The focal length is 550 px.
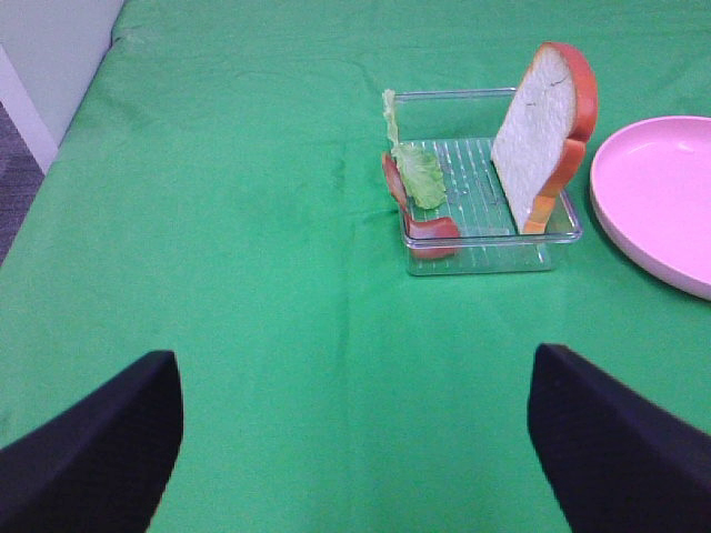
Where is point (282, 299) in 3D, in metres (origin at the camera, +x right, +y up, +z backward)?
(-0.055, -0.045, -0.430)

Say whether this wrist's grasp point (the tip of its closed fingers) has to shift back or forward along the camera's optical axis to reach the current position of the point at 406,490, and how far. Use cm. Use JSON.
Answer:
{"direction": "forward", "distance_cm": 21.6}

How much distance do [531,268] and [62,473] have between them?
16.07 inches

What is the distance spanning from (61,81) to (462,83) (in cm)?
42.8

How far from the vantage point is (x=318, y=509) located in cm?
33.1

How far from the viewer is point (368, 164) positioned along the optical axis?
0.532 metres

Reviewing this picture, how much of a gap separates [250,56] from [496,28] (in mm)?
309

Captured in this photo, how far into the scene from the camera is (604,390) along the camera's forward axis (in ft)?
0.314

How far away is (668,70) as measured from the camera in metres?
0.630

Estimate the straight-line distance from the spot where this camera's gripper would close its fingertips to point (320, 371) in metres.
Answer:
0.276

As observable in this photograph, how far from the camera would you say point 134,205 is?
0.499 meters

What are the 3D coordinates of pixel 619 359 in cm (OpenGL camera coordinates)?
(18.9, -8.3, -39.3)

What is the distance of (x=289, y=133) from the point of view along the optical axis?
0.564m

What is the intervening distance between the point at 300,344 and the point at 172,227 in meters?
0.168

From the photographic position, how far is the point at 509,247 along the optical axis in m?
0.420

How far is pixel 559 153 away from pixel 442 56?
300 millimetres

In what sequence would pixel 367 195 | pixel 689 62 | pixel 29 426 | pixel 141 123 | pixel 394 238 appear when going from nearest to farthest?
1. pixel 29 426
2. pixel 394 238
3. pixel 367 195
4. pixel 141 123
5. pixel 689 62

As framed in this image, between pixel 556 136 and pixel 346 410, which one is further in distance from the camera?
pixel 556 136

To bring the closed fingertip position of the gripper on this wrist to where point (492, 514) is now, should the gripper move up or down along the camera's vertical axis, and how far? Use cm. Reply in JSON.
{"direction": "down", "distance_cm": 13.0}

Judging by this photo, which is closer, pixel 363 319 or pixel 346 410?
pixel 346 410

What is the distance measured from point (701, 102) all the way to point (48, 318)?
66.0 centimetres

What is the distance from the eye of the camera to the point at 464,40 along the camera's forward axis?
67.8cm

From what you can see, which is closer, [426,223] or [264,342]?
[264,342]

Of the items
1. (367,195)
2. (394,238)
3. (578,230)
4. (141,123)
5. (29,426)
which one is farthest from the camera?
(141,123)

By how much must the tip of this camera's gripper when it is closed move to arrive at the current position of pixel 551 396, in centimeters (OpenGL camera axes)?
(3.9, 0.1, 1.2)

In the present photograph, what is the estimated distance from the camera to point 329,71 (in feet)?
2.093

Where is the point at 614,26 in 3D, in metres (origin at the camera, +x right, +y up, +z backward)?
(0.329, 0.272, -0.697)
